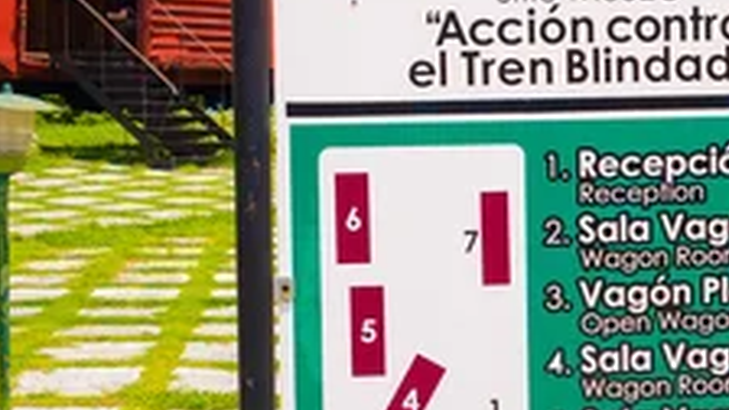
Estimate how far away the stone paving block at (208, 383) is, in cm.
640.4
